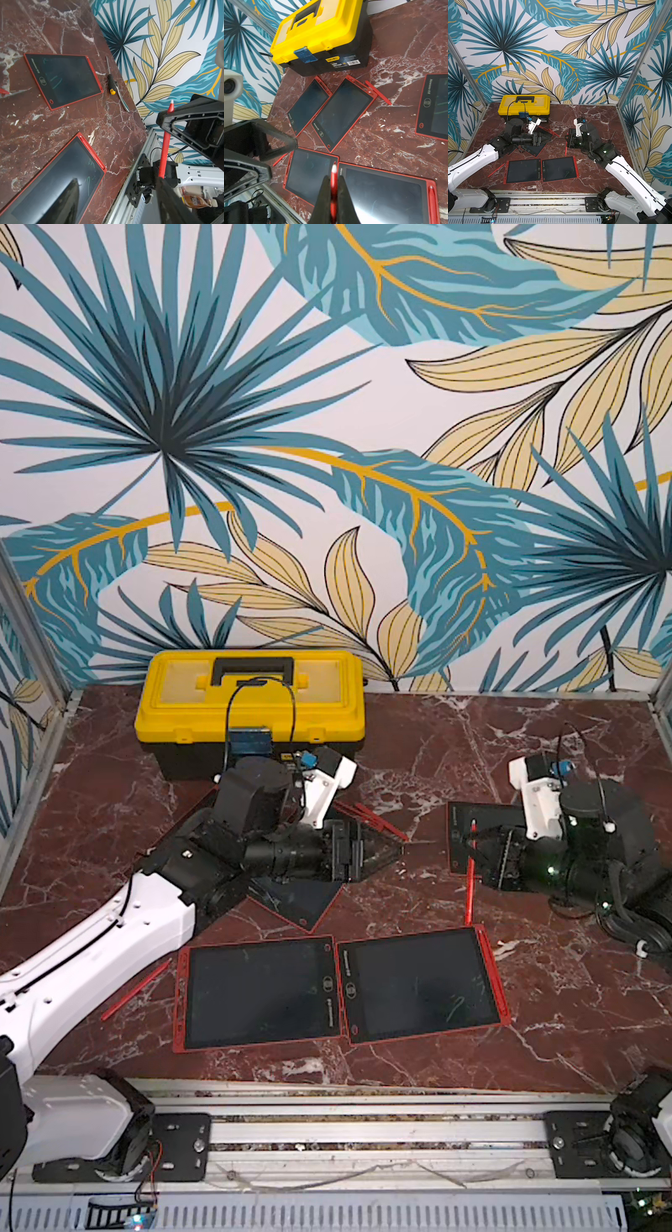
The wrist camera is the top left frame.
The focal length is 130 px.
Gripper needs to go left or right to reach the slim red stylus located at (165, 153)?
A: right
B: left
A
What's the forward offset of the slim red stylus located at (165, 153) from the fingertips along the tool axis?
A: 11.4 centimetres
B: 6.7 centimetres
B
